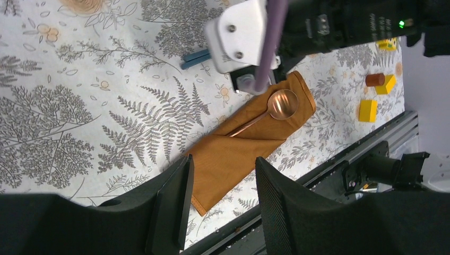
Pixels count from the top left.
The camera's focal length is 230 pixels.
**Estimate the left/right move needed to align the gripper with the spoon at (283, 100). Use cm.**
I'd say 9.4 cm right.

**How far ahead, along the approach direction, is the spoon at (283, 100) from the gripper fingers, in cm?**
19.1 cm forward.

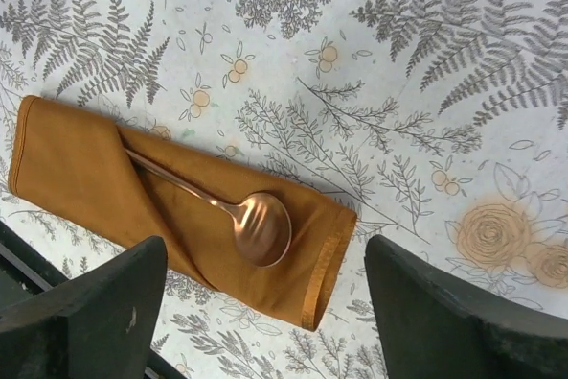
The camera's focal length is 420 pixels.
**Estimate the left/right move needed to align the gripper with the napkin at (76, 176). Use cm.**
I'd say 14.4 cm left.

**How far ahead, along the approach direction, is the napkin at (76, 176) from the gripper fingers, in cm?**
12.8 cm forward.

